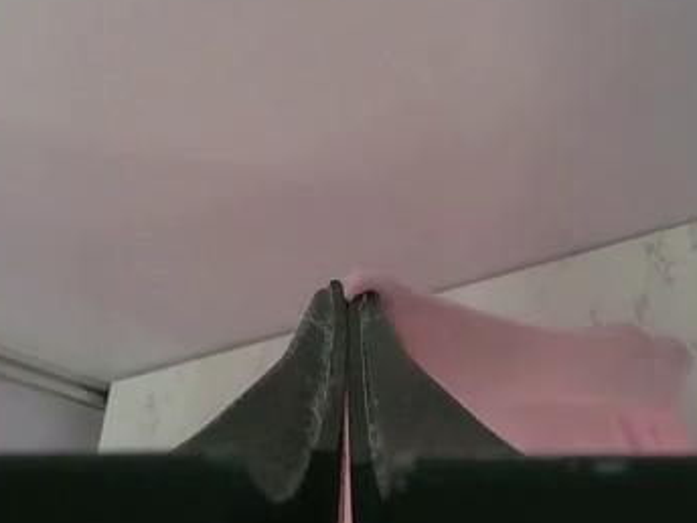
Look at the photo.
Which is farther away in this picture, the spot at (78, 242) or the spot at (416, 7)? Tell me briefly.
the spot at (78, 242)

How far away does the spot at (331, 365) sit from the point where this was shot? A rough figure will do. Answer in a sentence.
I'd say 107 mm.

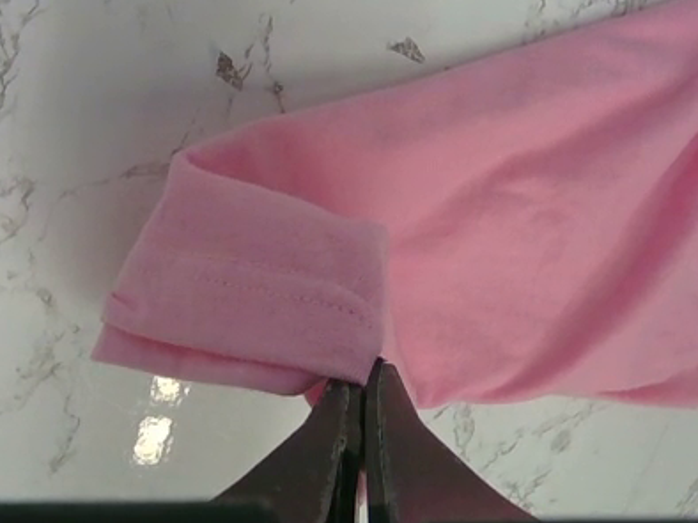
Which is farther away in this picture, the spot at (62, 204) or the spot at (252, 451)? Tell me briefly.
the spot at (252, 451)

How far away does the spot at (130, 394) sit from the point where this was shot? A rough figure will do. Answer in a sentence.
I'd say 236 mm.

